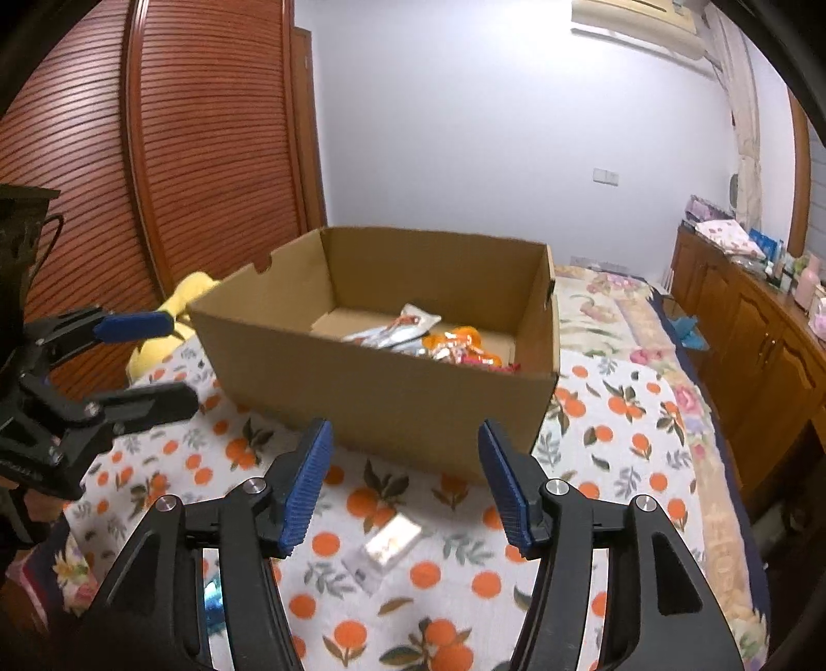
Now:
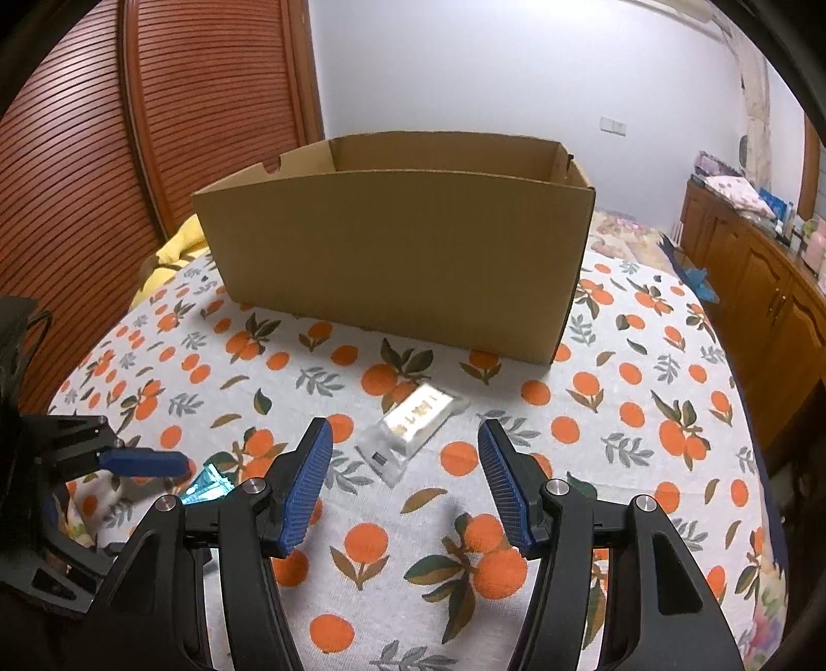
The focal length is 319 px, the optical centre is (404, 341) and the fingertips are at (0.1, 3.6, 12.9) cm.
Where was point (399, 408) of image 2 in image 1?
[376, 536]
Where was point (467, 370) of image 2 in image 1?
[438, 496]
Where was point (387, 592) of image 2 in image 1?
[367, 668]
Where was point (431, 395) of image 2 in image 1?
[403, 527]
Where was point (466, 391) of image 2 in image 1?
[435, 518]
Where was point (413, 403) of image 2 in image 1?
[388, 535]
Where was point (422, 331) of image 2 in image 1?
[400, 455]
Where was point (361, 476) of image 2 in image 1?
[346, 585]
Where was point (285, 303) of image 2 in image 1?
[278, 412]
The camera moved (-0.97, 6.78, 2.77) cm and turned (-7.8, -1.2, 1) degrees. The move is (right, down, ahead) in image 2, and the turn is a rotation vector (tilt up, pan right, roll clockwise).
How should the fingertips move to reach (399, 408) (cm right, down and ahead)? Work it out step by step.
Match in image 1: (376, 536)
Lens distortion: too large to triangulate
Depth ≈ 17.3 cm
Right of the camera = (x − centre x) × depth / focal length = (399 − 404) × 17.3 / 319 = -0.3 cm
Down from the camera = (y − centre y) × depth / focal length = (408 − 341) × 17.3 / 319 = 3.6 cm
Offset = (right, down, depth) − fingertips = (-0.3, 3.6, 17.3) − (0.1, 3.6, 12.9) = (-0.4, 0.0, 4.4) cm
Between the fingers? no
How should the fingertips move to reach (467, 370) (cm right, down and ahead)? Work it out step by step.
Match in image 1: (438, 496)
Lens distortion: too large to triangulate
Depth ≈ 20.9 cm
Right of the camera = (x − centre x) × depth / focal length = (467 − 404) × 20.9 / 319 = 4.1 cm
Down from the camera = (y − centre y) × depth / focal length = (370 − 341) × 20.9 / 319 = 1.9 cm
Offset = (right, down, depth) − fingertips = (4.1, 1.9, 20.9) − (0.1, 3.6, 12.9) = (4.0, -1.7, 8.0) cm
Between the fingers? no
